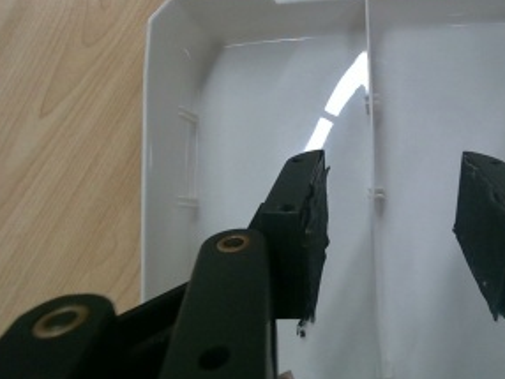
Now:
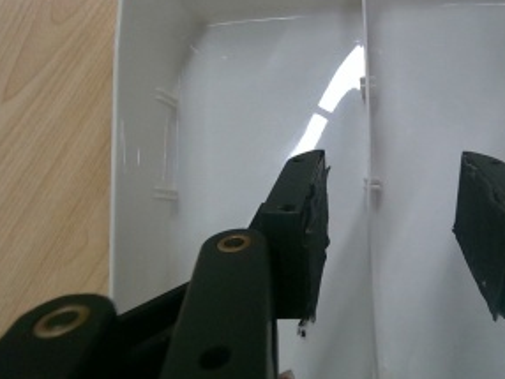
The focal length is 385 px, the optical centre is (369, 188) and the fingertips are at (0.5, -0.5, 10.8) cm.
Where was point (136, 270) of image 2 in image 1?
[164, 272]
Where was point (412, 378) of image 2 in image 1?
[415, 378]
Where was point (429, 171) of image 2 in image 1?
[430, 179]
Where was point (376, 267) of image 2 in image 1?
[381, 269]
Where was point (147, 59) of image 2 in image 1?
[170, 78]
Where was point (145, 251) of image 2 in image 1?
[170, 254]
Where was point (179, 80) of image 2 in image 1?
[198, 97]
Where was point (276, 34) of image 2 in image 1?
[287, 53]
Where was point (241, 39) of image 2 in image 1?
[254, 58]
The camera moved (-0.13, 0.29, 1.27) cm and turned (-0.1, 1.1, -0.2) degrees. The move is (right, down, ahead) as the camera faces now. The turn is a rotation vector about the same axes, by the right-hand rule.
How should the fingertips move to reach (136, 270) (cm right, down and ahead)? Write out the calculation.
Match in image 1: (164, 272)
Lens distortion: small
With the camera's turn undone = (164, 272) rotated by (0.1, -1.1, 0.2) degrees = (154, 271)
Parallax in x = 154 - 136 = 18 px
Pixels from centre = 154 - 369 = -215 px
Depth = (focal length · move right - pixels from centre · move ahead) / parallax = (385 · (-0.13) - (-215) · 1.27) / 18 = (-50.05 - (-273.05)) / 18 = 223 / 18 = 12.4 cm
Right of the camera = (x - centre x) · depth / focal length = (136 - 369) · 12.4 / 385 = -7.5 cm
Down from the camera = (y - centre y) · depth / focal length = (270 - 188) · 12.4 / 385 = 2.6 cm
From the fingertips = (right, down, depth) - fingertips = (-7.5, 2.6, 12.4) - (0.5, -0.5, 10.8) = (-8.0, 3.1, 1.6) cm
Between the fingers? no
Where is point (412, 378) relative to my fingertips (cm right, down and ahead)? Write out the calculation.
Match in image 1: (415, 378)
Lens distortion: small
With the camera's turn undone = (415, 378) rotated by (0.1, -1.1, 0.2) degrees = (407, 377)
Parallax in x = 407 - 412 = -5 px, too small to triangulate
Estimated depth ≈ 14.3 cm
Right of the camera = (x - centre x) · depth / focal length = (412 - 369) · 14.3 / 385 = 1.6 cm
Down from the camera = (y - centre y) · depth / focal length = (378 - 188) · 14.3 / 385 = 7.1 cm
From the fingertips = (right, down, depth) - fingertips = (1.6, 7.1, 14.3) - (0.5, -0.5, 10.8) = (1.1, 7.6, 3.5) cm
Between the fingers? no
